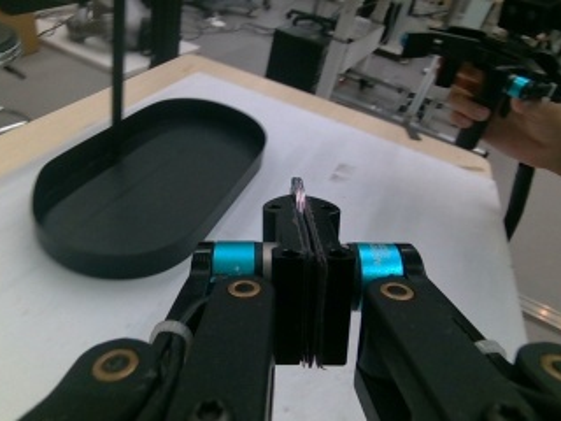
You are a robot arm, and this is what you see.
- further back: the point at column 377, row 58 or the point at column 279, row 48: the point at column 377, row 58
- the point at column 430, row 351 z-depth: 0.05 metres
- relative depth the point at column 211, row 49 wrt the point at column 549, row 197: 0.47 metres
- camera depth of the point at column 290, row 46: 2.07 metres
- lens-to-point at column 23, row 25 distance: 1.81 metres
